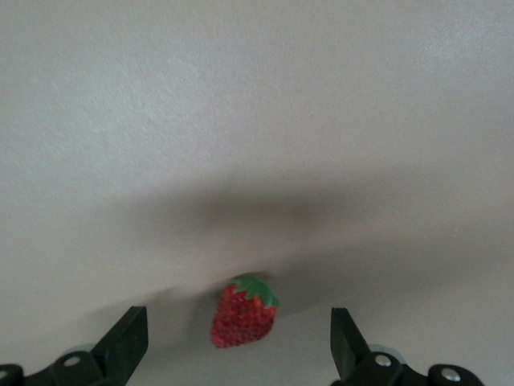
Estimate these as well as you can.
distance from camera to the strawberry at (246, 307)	16 centimetres
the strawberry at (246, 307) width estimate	3 centimetres
